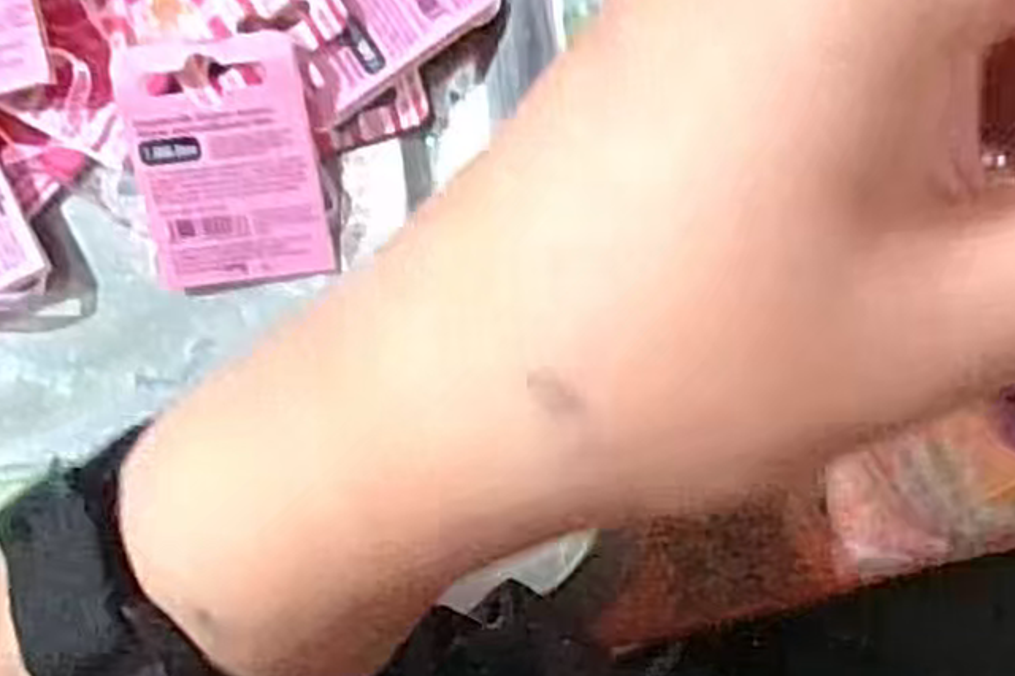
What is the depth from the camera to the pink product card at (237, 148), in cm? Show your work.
Edges: (196, 42), (246, 286)
True size across the line of sight ≈ 6.3 cm
Size in the image = √((246 - 196)² + (286 - 42)²) = 249 px
Focal length ≈ 1140 px
Distance = focal length × true size / size in the image = 1140 × 6.3 / 249 = 28.8 cm
